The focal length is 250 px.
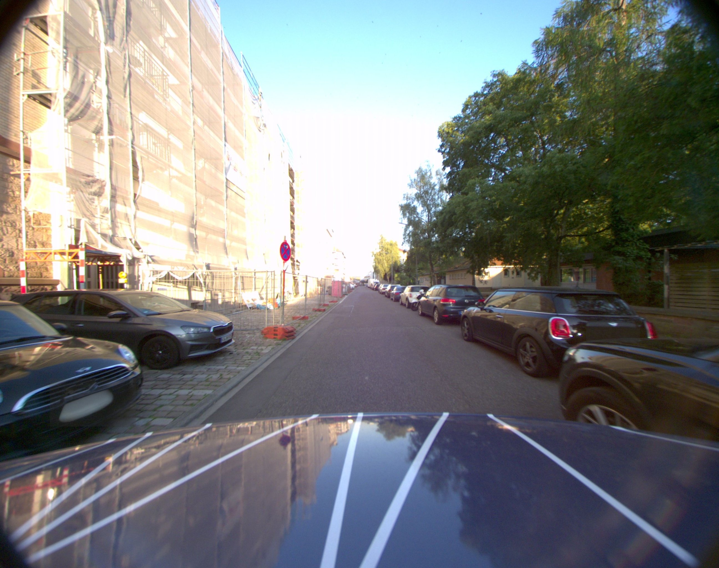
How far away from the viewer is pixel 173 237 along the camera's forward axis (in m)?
11.9

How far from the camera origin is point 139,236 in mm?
10046

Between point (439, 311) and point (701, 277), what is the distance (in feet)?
23.8

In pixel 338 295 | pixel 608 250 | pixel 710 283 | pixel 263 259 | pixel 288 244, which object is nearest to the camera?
pixel 710 283

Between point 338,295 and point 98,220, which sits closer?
point 98,220

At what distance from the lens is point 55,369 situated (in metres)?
2.57

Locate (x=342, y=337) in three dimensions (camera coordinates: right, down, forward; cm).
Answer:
(-58, 160, 798)

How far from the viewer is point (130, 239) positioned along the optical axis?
8.16m

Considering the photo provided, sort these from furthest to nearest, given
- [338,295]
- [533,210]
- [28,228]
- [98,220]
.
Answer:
[338,295], [533,210], [98,220], [28,228]

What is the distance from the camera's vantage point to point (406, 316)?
12397mm

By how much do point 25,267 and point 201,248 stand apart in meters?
7.84

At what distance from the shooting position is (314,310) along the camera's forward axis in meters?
14.9

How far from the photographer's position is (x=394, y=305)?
18050 millimetres

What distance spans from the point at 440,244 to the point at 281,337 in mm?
13732

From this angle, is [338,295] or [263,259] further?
[338,295]

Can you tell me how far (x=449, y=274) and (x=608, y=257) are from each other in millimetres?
32148

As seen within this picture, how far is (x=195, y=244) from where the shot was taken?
11.3 meters

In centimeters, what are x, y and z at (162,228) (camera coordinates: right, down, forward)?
(-882, -258, 1120)

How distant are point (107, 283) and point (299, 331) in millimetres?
8352

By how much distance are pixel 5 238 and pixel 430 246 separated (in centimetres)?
1868

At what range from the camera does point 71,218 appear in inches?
257

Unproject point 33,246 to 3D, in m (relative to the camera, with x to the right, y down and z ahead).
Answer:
(-9.03, -1.12, 6.97)

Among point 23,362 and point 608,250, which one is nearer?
point 23,362
